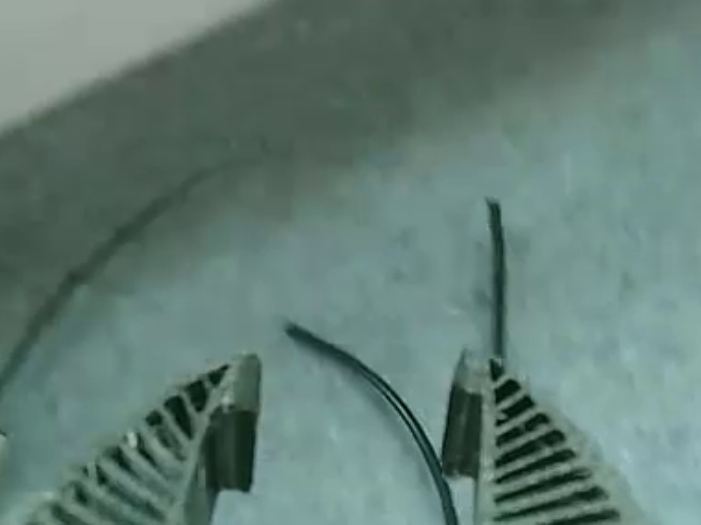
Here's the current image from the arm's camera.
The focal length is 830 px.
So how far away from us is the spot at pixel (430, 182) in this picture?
approximately 36.5 centimetres
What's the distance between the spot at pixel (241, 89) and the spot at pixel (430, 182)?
approximately 10.3 centimetres
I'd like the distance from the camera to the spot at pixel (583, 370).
approximately 32.9 centimetres
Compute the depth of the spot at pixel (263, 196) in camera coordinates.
approximately 37.4 centimetres
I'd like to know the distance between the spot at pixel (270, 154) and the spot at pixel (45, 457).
approximately 16.3 centimetres
